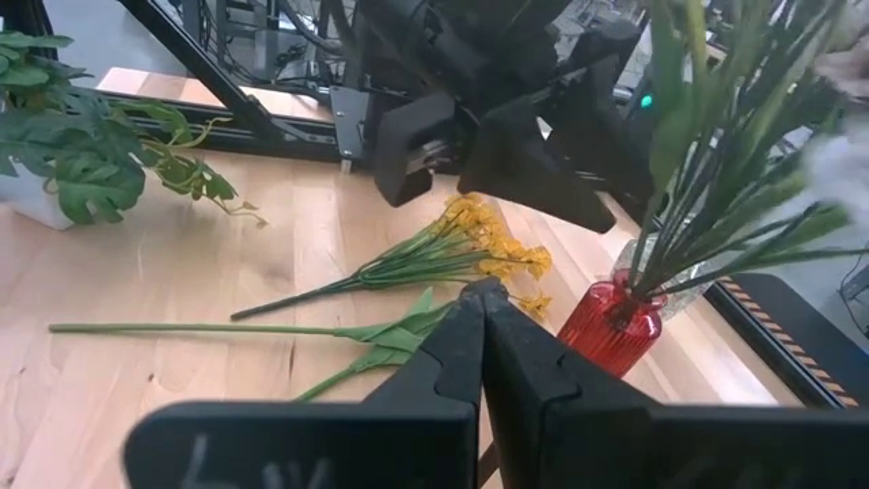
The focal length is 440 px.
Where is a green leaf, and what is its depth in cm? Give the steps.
Location: (95, 198)
Endpoints: (99, 160), (99, 219)
Apparent span = 219 - 160 = 59 px
True span ≈ 4.0 cm
Distance from the camera = focal length × true span / apparent span = 440 × 4.0 / 59 = 29.8 cm
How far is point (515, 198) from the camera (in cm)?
24.4
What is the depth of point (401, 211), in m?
0.502
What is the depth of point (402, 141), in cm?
19.8
